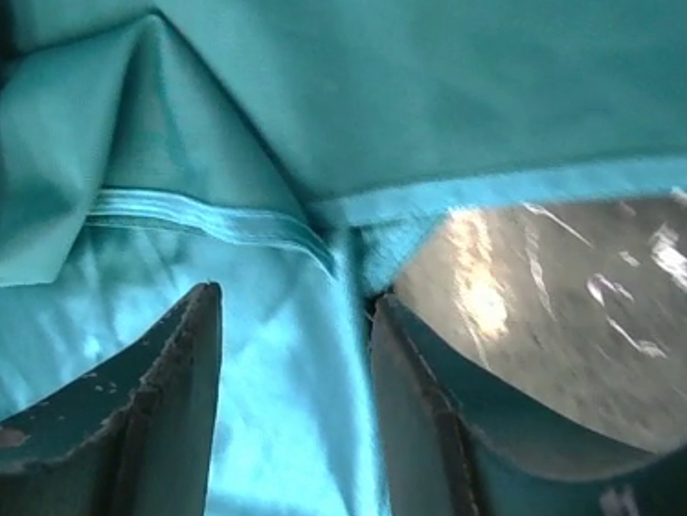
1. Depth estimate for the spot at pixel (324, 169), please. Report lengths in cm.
approximately 20.3 cm
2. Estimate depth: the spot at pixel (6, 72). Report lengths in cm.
approximately 22.2 cm
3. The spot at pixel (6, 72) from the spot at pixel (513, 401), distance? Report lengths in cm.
approximately 20.0 cm
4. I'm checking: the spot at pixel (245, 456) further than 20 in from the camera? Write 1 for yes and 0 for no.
0
